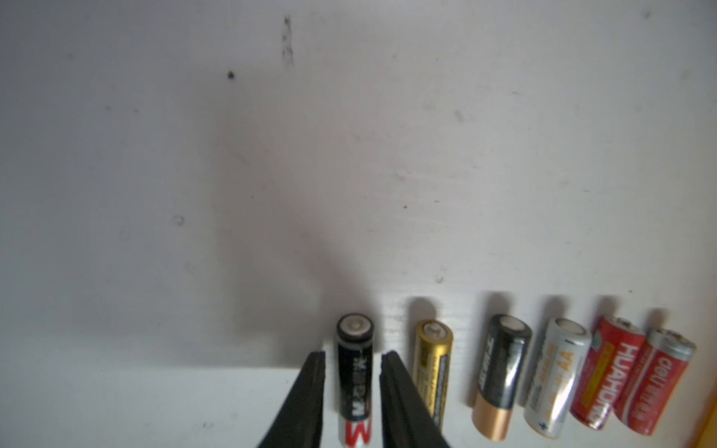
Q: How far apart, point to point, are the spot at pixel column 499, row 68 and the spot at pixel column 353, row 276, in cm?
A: 8.1
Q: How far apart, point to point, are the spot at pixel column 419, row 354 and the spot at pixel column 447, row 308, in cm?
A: 2.0
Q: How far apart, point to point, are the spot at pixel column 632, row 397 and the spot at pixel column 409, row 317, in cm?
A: 12.4
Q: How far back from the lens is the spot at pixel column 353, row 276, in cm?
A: 9.1
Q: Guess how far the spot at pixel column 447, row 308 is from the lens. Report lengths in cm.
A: 10.0
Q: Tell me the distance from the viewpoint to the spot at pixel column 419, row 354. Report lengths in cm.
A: 9.3
